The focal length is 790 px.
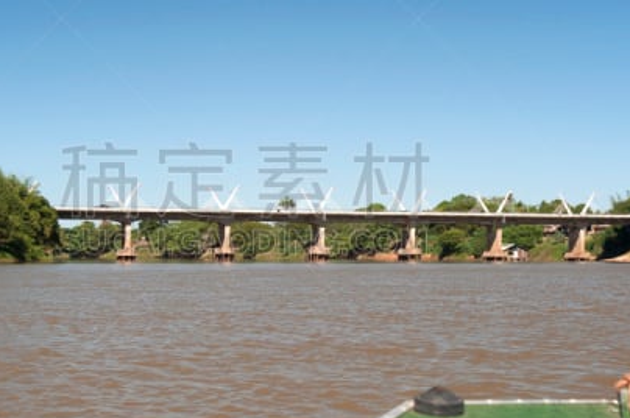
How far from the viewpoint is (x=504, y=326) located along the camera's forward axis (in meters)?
20.7

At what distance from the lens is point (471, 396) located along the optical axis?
36.1ft

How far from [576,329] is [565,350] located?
4323 millimetres

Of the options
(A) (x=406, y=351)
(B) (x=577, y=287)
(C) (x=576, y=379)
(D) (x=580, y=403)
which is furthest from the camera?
(B) (x=577, y=287)

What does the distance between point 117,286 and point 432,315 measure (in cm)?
2099

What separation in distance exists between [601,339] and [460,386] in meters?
7.55

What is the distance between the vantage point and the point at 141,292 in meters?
34.9

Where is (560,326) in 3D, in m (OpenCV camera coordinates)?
(6.22, 3.01, 20.92)

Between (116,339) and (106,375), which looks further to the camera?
(116,339)

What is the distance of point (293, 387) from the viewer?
1140 cm

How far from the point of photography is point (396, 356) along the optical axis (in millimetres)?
14956

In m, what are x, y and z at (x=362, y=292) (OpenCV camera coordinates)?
(2.15, 3.88, 37.10)

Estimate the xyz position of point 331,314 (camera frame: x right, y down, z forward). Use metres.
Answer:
(0.46, 3.21, 24.25)

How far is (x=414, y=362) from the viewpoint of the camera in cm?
1414

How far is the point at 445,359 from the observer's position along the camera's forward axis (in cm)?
1456

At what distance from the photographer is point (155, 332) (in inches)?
720

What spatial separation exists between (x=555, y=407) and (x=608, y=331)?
16.0 metres

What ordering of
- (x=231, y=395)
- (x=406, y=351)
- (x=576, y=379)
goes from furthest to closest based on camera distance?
(x=406, y=351) > (x=576, y=379) > (x=231, y=395)

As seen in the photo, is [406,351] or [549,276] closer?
[406,351]

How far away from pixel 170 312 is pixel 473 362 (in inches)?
485

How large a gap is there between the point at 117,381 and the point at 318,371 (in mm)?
3253

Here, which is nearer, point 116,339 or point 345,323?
point 116,339

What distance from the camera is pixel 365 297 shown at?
3342cm
